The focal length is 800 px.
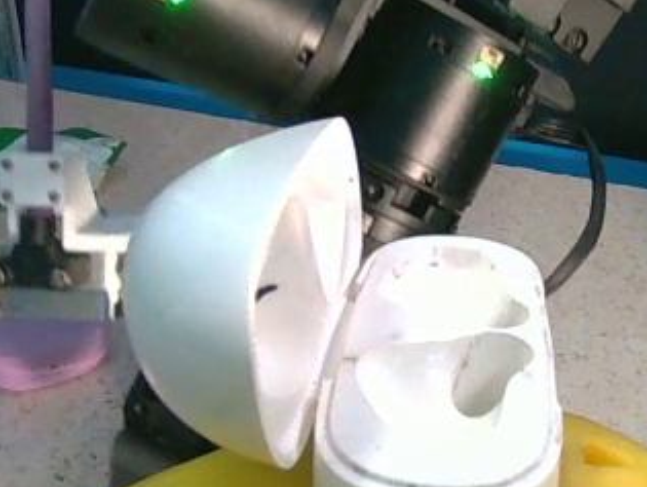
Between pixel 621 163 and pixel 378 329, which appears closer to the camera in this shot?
pixel 378 329

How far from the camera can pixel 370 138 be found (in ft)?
0.728

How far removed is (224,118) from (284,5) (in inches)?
21.07

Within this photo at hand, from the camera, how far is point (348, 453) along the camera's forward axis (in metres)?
0.061

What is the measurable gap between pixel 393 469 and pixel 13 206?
208mm

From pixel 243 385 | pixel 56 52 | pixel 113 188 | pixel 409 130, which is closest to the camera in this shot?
pixel 243 385

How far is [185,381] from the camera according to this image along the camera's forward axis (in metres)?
0.064

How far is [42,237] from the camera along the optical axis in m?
0.244

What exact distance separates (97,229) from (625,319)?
33.4 centimetres

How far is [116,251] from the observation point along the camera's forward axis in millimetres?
247

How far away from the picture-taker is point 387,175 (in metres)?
0.223

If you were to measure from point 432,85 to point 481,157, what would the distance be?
27 mm

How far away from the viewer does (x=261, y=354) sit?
65 millimetres

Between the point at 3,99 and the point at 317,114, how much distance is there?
1.971 ft

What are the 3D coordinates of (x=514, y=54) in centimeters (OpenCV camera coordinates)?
(5.4, -5.3, 21.8)

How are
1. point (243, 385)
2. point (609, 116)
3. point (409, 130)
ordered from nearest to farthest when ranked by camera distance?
1. point (243, 385)
2. point (409, 130)
3. point (609, 116)

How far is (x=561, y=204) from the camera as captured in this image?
0.589 m

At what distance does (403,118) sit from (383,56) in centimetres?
1.9

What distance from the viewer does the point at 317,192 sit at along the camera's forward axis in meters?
0.078

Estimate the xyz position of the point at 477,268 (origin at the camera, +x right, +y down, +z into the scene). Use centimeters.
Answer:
(1.6, 0.3, 8.3)

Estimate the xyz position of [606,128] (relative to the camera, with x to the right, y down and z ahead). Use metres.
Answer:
(0.251, -0.101, 0.680)

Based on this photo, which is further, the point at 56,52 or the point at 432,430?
the point at 56,52
